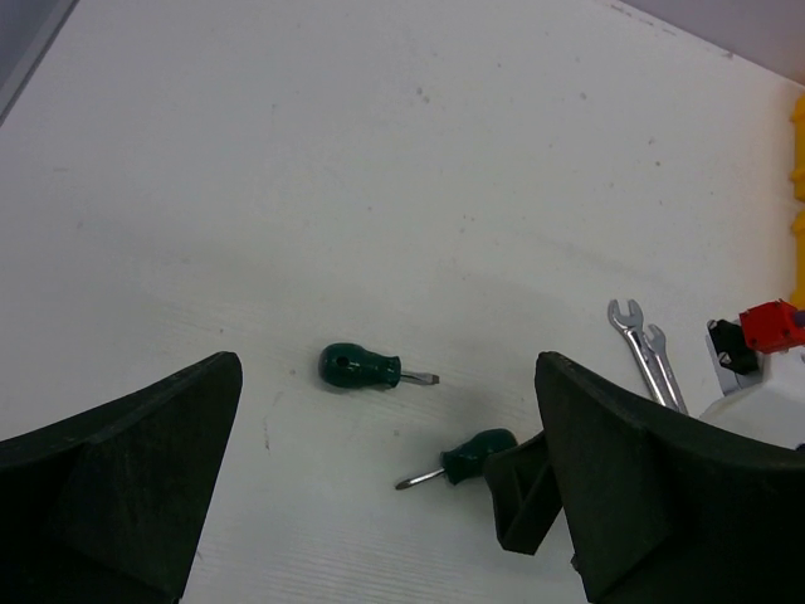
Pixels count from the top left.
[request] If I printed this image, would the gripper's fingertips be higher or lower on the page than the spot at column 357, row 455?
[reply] Higher
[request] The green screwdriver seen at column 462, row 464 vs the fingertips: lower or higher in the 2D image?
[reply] Lower
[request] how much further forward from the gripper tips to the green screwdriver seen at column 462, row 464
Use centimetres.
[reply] 5.7 cm
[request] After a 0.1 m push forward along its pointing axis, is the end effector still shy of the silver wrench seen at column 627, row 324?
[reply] Yep
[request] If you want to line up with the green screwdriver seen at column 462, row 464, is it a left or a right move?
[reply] Right
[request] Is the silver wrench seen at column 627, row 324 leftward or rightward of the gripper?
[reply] Right
